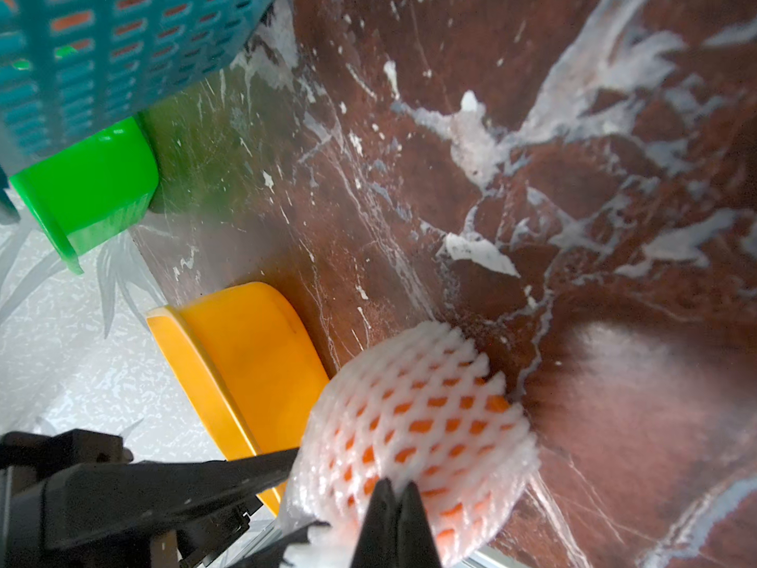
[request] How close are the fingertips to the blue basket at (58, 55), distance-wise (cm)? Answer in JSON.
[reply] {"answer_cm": 12.7}
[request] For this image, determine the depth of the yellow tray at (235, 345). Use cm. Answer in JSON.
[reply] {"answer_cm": 20.3}
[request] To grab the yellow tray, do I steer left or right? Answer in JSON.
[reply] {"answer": "left"}
